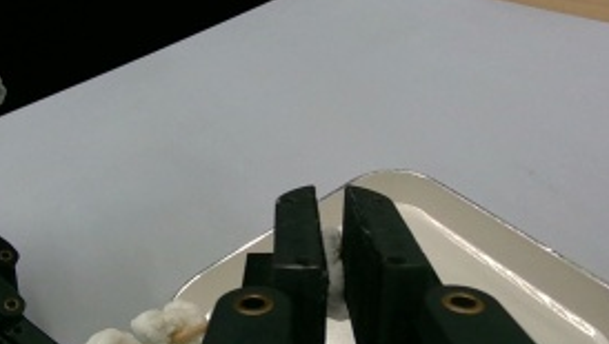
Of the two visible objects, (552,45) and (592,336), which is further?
(552,45)

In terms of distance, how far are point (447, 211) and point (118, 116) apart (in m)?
0.293

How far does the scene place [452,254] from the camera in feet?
0.743

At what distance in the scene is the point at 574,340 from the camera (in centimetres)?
18.3

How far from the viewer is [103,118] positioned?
0.412 meters

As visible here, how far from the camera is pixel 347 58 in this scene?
409 mm

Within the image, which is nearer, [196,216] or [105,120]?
[196,216]

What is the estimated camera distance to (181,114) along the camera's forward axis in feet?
1.279

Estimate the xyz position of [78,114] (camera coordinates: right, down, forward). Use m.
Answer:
(-0.201, -0.052, 0.426)

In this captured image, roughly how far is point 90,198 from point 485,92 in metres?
0.276

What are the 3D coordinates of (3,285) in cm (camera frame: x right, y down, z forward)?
(-11.4, 4.3, 17.7)

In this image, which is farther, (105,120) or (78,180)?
(105,120)

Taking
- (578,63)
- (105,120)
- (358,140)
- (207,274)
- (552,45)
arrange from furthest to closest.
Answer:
(105,120) → (552,45) → (578,63) → (358,140) → (207,274)

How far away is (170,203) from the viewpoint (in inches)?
11.88

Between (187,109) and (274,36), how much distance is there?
134mm

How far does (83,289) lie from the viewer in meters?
0.255

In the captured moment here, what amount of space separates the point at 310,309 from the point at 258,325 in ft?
0.045

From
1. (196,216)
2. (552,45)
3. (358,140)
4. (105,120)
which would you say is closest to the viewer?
(196,216)

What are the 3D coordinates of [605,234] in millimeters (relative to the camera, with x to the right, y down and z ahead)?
(137, 28, 222)

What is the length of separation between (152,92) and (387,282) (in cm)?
39.8

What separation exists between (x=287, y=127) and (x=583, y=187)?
18.5 centimetres

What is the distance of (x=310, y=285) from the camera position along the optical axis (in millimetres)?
76

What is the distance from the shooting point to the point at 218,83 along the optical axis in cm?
41.9
